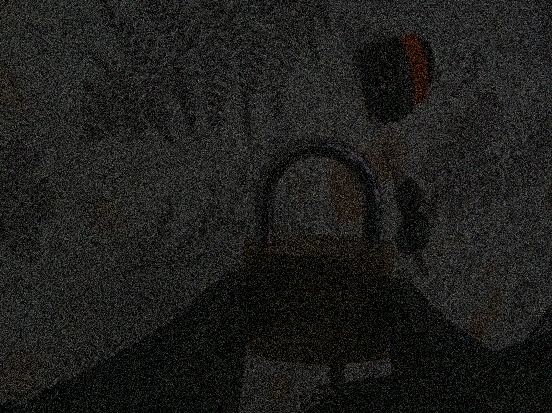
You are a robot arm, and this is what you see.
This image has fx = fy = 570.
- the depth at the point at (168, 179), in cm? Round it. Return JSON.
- {"result_cm": 24}
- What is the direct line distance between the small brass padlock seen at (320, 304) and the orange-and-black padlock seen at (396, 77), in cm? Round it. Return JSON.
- {"result_cm": 21}
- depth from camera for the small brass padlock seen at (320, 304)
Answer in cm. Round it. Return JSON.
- {"result_cm": 13}
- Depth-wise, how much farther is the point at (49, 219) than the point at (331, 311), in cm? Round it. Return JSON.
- {"result_cm": 7}
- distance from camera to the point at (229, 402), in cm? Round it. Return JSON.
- {"result_cm": 7}
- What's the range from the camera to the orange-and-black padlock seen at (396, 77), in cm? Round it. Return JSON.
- {"result_cm": 31}
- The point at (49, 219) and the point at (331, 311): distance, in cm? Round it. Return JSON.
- {"result_cm": 12}
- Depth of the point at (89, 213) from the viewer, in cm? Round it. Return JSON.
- {"result_cm": 21}
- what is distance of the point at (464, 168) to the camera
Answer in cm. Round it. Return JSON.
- {"result_cm": 43}
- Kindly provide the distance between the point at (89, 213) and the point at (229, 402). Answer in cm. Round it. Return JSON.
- {"result_cm": 16}
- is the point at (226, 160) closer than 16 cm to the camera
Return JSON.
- {"result": false}
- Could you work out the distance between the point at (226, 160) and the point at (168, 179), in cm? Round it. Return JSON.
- {"result_cm": 3}
